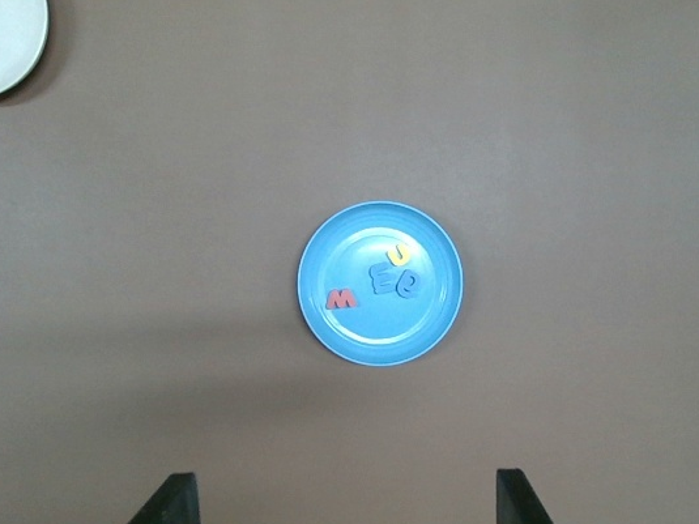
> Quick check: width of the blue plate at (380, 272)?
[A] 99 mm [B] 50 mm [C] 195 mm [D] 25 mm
C
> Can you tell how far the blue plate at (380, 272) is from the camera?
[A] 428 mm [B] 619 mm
B
